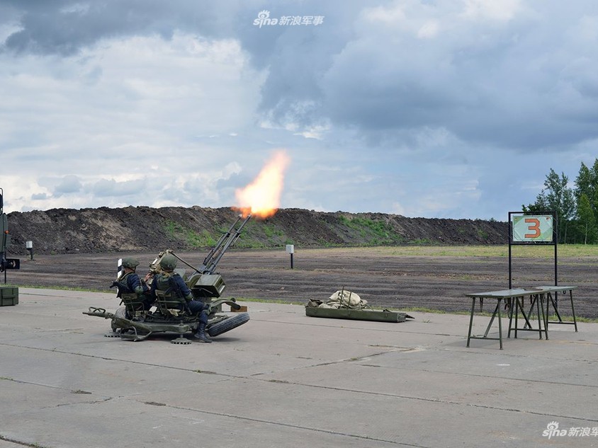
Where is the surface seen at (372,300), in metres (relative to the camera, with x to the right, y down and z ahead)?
(2.21, 2.30, 23.26)

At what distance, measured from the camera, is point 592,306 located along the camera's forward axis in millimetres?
20909

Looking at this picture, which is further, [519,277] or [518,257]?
[518,257]

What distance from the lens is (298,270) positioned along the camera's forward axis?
3891 cm

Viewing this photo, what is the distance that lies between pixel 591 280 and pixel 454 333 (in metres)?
18.4

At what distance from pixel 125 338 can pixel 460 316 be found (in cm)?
816

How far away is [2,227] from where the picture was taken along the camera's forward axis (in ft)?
66.2

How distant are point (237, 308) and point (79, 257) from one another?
1830 inches

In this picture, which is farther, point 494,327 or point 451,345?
point 494,327

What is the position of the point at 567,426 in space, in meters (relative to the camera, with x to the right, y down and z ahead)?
(2.56, 1.93, 7.37)

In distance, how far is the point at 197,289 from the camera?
14.7 meters

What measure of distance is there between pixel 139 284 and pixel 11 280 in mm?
22085

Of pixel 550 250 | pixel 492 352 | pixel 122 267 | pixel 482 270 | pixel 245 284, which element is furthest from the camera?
pixel 550 250

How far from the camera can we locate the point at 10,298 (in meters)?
20.8

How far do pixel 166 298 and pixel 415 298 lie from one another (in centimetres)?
1188

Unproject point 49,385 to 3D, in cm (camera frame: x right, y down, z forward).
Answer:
(-310, 201, 958)

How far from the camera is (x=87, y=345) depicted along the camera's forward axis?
13.2 metres

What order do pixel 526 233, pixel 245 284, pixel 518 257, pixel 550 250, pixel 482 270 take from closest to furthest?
pixel 526 233, pixel 245 284, pixel 482 270, pixel 518 257, pixel 550 250

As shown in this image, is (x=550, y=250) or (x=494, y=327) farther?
(x=550, y=250)

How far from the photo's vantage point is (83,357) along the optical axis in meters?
11.8

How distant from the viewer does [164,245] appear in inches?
3112

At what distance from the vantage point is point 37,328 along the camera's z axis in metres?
15.5

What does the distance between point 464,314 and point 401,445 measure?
1226 centimetres
